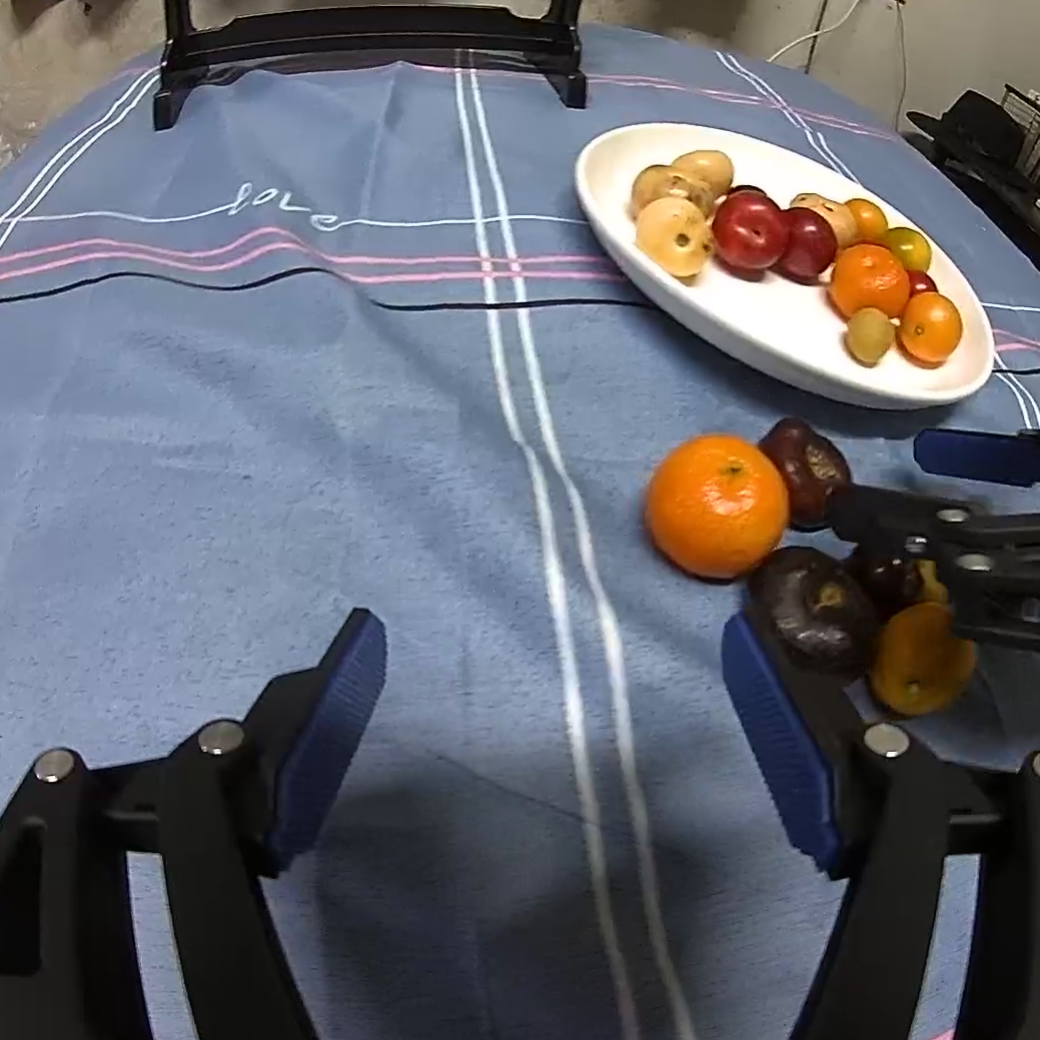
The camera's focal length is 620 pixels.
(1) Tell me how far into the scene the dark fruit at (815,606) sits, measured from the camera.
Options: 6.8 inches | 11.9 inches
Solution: 6.8 inches
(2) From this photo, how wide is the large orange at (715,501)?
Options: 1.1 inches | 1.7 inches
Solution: 1.7 inches
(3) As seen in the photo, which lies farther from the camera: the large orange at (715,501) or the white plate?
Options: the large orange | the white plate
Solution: the white plate
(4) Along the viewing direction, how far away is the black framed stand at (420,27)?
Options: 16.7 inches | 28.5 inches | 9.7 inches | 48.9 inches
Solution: 16.7 inches
